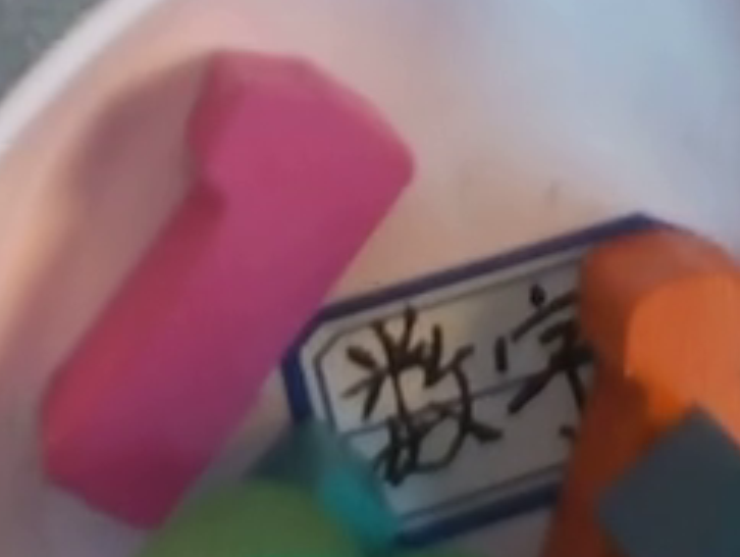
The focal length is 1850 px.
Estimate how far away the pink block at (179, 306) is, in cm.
14.3
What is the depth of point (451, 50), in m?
0.153
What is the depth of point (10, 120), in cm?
10.2
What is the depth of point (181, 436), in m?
0.145
